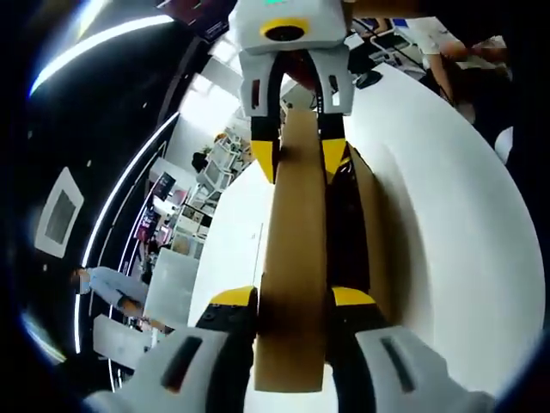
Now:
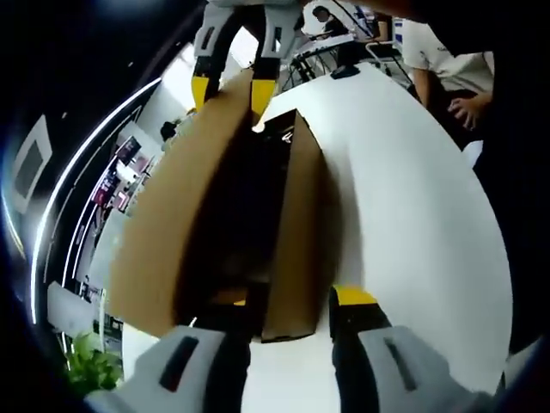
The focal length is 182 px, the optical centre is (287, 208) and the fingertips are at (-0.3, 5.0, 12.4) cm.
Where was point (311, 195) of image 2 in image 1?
[376, 219]
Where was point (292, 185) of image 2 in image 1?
[367, 219]
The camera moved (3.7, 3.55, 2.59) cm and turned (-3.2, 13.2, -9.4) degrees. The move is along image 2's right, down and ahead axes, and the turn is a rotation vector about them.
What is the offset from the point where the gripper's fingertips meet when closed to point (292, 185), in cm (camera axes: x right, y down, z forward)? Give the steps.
Match in image 1: (367, 219)
Lens distortion: too large to triangulate
Depth ≈ 17.9 cm
Right of the camera = (x - centre x) * depth / focal length = (292 - 287) * 17.9 / 182 = 0.5 cm
Down from the camera = (y - centre y) * depth / focal length = (185 - 208) * 17.9 / 182 = -2.3 cm
Offset = (right, down, depth) - fingertips = (0.5, -2.3, 17.9) - (-0.3, 5.0, 12.4) = (0.8, -7.3, 5.5) cm
Would closing now pinch that exact spot? no
